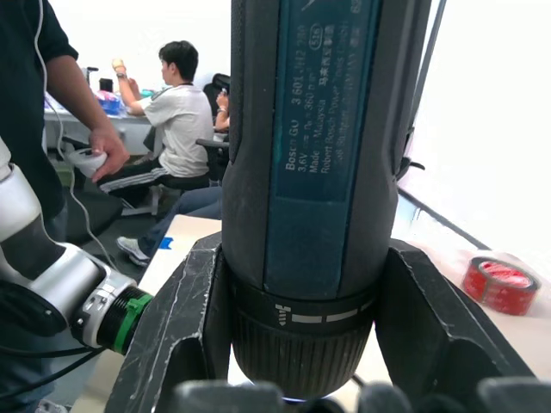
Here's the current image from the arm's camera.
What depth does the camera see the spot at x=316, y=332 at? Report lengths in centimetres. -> Close to 7 centimetres.
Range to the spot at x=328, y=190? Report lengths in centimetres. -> Maybe 6 centimetres.
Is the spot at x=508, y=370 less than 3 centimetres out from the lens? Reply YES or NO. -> NO
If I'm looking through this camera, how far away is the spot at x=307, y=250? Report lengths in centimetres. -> Maybe 6 centimetres.
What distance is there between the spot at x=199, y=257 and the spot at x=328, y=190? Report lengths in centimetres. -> They're about 3 centimetres apart.
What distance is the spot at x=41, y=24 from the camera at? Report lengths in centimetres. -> Around 64 centimetres.
